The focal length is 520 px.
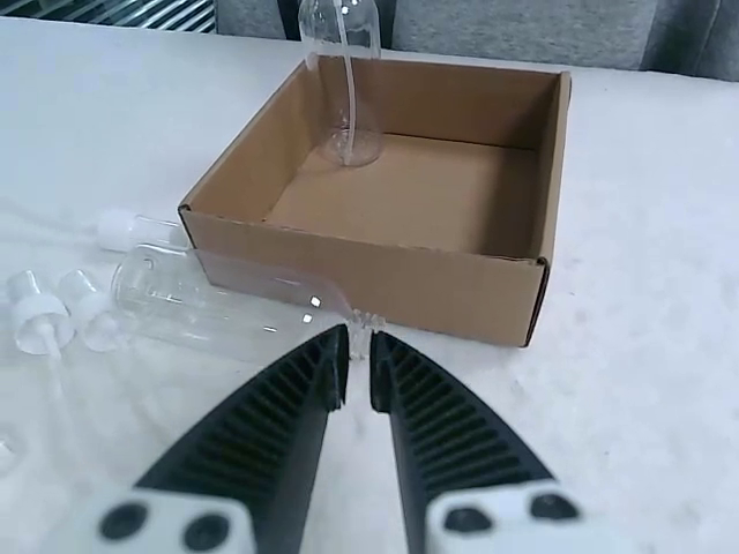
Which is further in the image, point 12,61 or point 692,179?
point 12,61

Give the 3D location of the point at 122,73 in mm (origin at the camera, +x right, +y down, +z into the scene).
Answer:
(-228, -181, 462)

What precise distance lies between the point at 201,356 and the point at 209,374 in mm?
12

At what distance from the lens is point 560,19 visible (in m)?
0.44

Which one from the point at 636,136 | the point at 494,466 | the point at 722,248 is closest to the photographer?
the point at 494,466

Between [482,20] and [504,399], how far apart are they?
363 millimetres

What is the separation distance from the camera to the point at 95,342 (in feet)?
0.77

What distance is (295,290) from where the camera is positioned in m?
0.25

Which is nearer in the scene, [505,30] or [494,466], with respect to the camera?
[494,466]

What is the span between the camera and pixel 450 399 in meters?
0.11

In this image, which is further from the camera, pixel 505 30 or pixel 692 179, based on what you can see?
pixel 505 30

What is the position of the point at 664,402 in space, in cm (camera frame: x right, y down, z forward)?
(12.7, 5.6, 23.4)

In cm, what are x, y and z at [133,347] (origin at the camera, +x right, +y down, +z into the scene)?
(-11.0, 3.1, 23.2)

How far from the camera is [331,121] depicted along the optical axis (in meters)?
0.36

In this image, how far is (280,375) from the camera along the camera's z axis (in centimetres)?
11.7

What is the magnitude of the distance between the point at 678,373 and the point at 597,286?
0.06 meters

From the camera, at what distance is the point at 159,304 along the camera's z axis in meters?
0.25

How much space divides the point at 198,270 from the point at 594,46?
0.38m

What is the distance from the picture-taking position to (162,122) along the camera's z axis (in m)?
0.40

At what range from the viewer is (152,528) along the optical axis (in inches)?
2.78

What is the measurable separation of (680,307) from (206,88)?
1.280 feet

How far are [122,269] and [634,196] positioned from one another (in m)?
0.30

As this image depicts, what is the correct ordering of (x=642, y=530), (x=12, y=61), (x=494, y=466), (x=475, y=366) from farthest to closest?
(x=12, y=61), (x=475, y=366), (x=642, y=530), (x=494, y=466)
